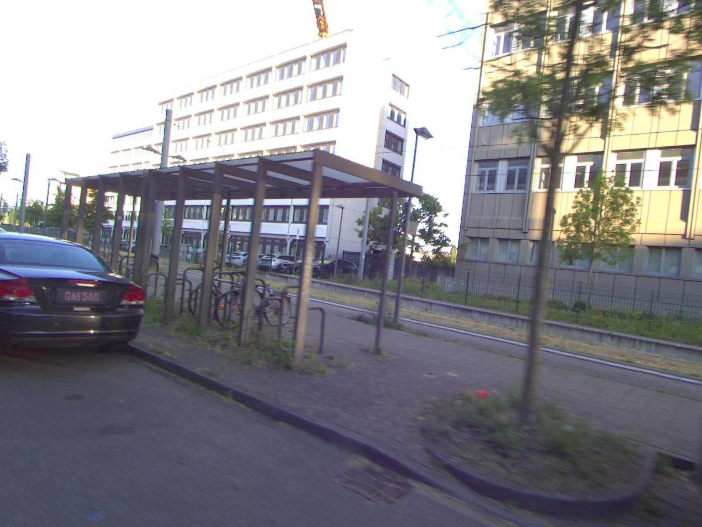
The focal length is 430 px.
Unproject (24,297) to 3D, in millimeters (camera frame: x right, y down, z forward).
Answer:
(-3309, 339, 4614)

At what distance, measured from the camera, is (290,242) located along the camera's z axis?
157 ft

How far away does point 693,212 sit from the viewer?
2173 cm

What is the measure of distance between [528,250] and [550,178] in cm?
2547

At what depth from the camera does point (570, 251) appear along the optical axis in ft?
61.8

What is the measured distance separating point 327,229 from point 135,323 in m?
38.4

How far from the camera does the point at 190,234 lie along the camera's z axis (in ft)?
205

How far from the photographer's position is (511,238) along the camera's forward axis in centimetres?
2825

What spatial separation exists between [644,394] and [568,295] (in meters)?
21.3

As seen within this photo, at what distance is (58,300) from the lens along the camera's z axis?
4.82m

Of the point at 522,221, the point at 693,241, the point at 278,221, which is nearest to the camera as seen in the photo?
the point at 693,241

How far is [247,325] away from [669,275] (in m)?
24.6

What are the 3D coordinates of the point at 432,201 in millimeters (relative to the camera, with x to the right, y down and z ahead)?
(5820, -4214, 30586)

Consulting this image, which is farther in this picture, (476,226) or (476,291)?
(476,226)

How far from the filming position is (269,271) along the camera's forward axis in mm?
31540

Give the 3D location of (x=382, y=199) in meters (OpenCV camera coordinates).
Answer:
(0.60, -1.15, 8.04)

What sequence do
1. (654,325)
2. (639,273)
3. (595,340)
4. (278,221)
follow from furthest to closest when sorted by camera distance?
(278,221), (639,273), (654,325), (595,340)

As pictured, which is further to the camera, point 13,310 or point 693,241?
point 693,241

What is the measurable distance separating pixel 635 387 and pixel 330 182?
5.88 meters

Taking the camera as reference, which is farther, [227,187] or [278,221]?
[278,221]

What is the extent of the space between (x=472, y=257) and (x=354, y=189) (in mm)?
24766

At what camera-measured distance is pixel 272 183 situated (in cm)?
805

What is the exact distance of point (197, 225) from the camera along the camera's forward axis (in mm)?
60644
